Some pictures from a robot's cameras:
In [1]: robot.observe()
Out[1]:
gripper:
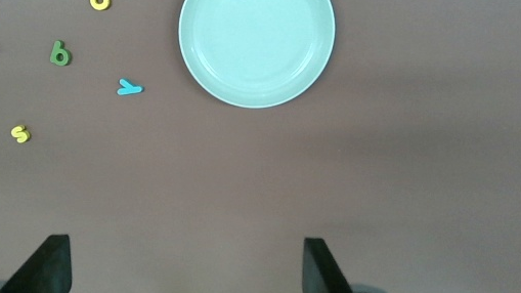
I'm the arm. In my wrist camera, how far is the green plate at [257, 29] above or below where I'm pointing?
Move 11.3 cm up.
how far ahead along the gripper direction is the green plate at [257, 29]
37.6 cm along the approach axis.
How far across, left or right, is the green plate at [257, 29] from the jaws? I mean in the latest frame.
Something like 6.8 cm to the right.
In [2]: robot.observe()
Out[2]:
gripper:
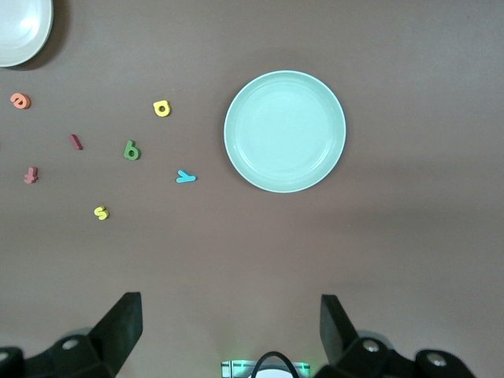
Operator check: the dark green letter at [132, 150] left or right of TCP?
Easy: left.
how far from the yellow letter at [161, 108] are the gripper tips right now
43.4 cm from the fingertips.
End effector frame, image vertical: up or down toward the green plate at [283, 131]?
Up from the camera's view.
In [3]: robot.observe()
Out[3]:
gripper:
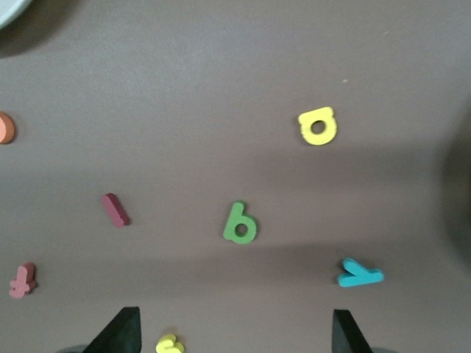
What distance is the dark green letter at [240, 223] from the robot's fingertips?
Around 10.3 cm, I'd say.
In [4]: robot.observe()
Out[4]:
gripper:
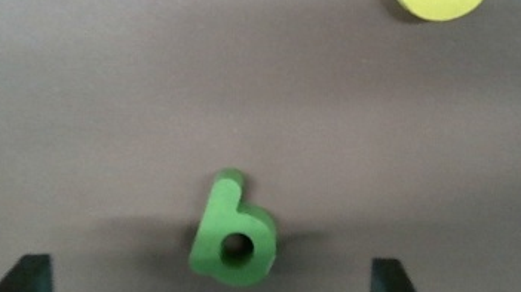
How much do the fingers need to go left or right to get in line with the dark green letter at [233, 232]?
That's 0.5 cm to the right.
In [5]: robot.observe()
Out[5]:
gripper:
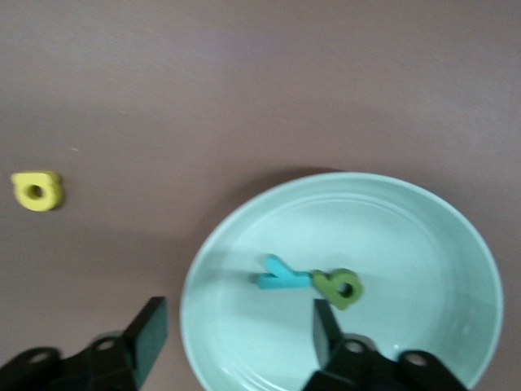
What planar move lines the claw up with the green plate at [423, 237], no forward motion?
Move 11.3 cm to the right and 3.0 cm up to align with the green plate at [423, 237].
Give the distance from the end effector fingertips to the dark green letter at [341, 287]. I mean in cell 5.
Distance is 8.1 cm.
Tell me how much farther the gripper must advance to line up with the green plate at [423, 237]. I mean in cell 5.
Close to 3.7 cm.
